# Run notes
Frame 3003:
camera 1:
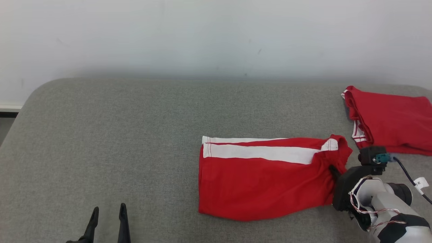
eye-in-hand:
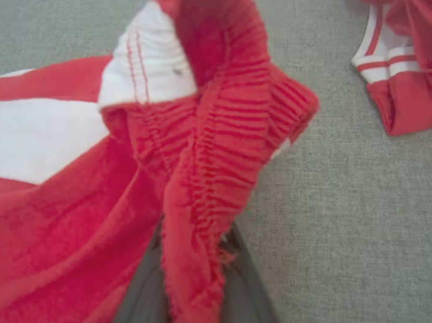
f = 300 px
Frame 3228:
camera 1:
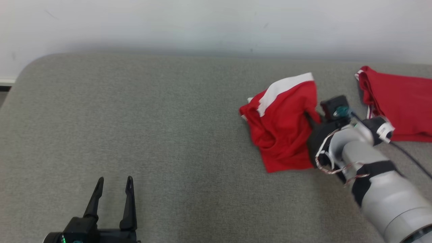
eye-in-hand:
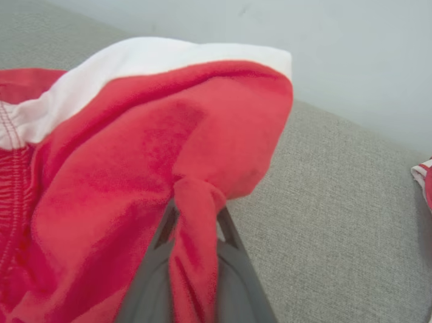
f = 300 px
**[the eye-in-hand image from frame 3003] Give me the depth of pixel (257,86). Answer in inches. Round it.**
4 inches.

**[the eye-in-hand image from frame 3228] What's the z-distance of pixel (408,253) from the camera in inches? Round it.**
8 inches.

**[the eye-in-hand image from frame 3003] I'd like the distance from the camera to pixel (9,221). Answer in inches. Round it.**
5 inches.

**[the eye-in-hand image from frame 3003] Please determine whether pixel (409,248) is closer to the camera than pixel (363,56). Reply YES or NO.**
YES.

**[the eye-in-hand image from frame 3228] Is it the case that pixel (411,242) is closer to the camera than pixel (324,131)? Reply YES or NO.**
YES.

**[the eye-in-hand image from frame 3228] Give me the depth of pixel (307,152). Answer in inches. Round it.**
10 inches.

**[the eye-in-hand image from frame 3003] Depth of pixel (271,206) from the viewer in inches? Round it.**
5 inches.

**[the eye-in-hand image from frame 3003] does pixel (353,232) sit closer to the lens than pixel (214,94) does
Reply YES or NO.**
NO.

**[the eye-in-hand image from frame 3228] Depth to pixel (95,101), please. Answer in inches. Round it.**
5 inches.

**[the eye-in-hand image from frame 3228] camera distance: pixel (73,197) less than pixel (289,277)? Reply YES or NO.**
YES.

